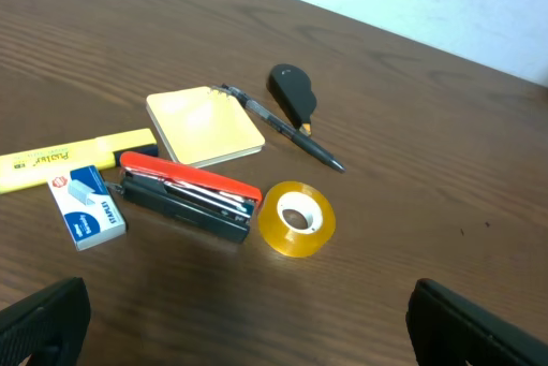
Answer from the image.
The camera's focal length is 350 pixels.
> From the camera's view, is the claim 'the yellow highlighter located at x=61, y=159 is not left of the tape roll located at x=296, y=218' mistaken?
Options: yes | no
yes
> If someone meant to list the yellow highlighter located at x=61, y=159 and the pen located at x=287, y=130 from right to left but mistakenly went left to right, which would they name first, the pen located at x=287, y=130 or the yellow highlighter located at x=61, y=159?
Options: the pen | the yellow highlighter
the yellow highlighter
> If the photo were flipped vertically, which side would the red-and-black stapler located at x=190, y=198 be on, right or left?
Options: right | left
left
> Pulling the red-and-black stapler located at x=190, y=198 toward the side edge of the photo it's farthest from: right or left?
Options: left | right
right
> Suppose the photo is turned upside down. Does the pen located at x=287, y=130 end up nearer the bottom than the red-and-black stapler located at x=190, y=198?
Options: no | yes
yes
